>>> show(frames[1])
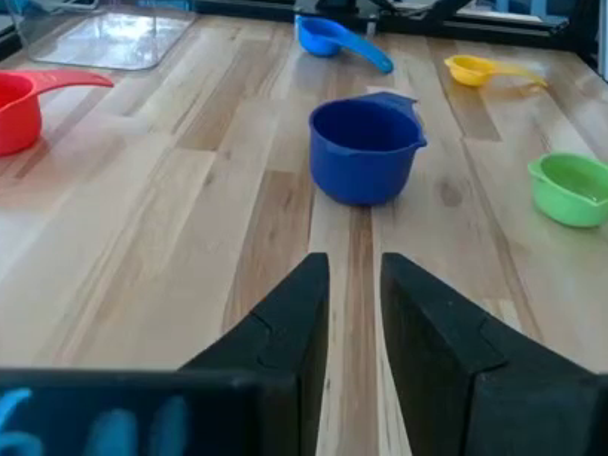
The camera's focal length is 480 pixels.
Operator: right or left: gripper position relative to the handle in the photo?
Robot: right
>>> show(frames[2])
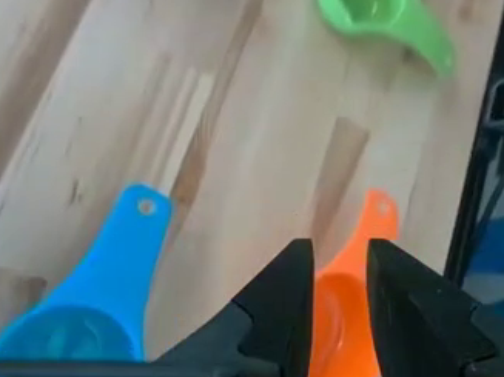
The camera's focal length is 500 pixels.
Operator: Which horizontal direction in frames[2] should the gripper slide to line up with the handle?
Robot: right
